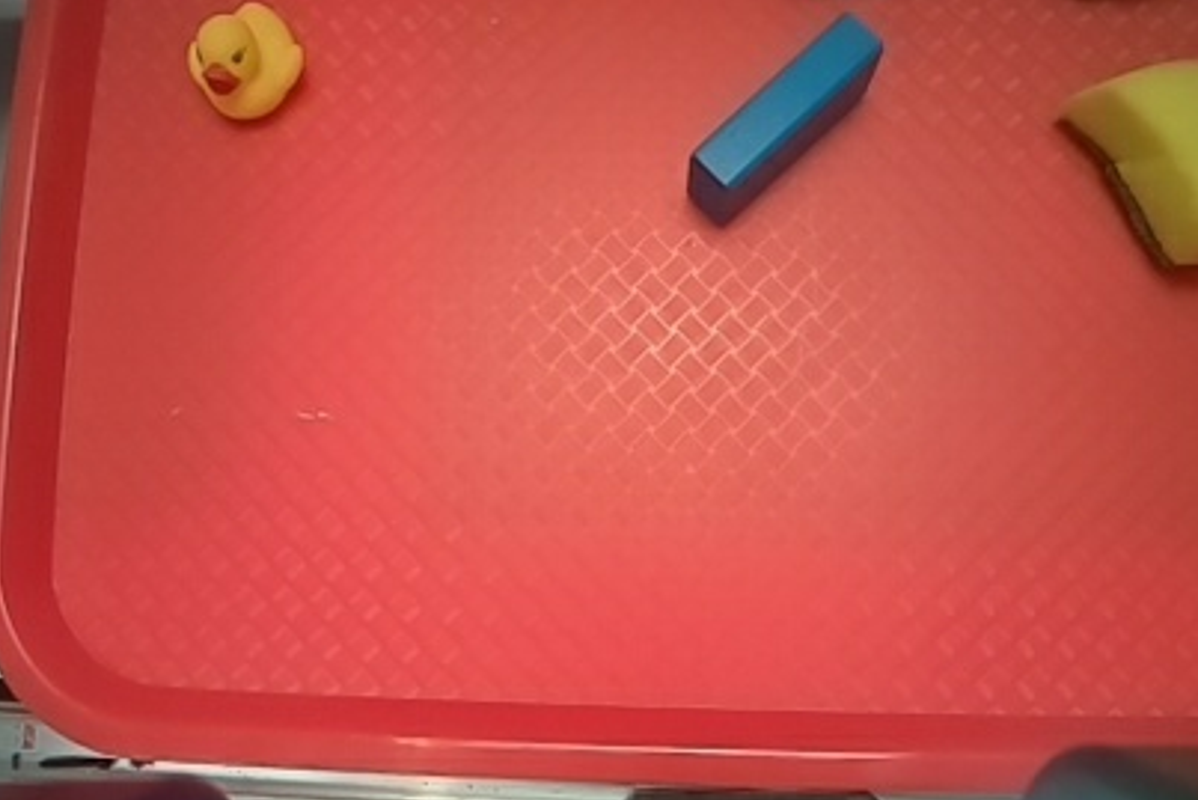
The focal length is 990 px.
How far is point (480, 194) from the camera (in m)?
0.294
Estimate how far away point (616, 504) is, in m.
0.283
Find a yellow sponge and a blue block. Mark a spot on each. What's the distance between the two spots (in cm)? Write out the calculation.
Yellow sponge: pixel (1181, 159), depth ≈ 25.7 cm
Blue block: pixel (783, 117), depth ≈ 26.2 cm
Offset in the image plane ≈ 10.9 cm
Depth offset = 26.2 − 25.7 = 0.5 cm
Total distance = √(offset in the image plane² + depth offset²) = √(10.9² + 0.5²) = 10.9 cm
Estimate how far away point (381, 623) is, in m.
0.283
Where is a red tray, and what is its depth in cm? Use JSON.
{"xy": [688, 727], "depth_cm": 27.2}
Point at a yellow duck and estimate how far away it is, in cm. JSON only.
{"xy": [248, 57], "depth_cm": 28.2}
